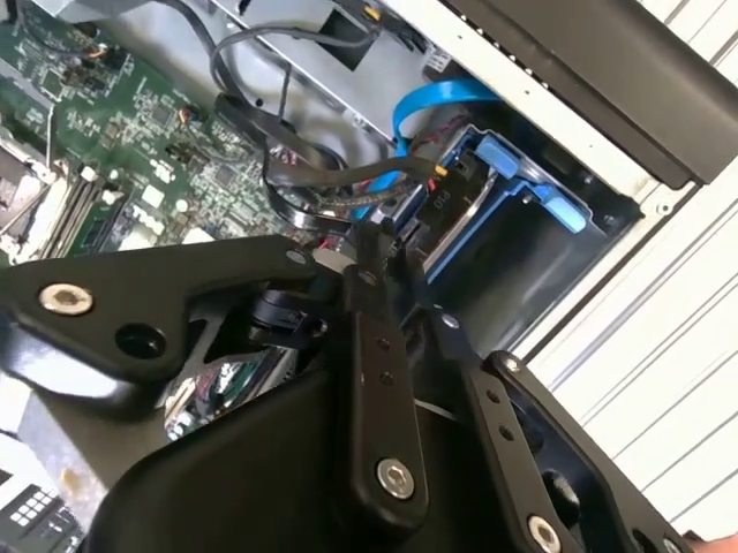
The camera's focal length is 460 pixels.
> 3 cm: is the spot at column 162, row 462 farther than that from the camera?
Yes
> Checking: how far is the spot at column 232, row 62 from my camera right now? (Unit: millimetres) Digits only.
315
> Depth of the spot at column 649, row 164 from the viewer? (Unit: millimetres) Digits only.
150
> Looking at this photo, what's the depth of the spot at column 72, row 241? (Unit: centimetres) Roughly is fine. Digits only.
32
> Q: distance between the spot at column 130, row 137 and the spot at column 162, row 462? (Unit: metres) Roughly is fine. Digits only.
0.33
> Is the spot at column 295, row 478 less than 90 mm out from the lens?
Yes
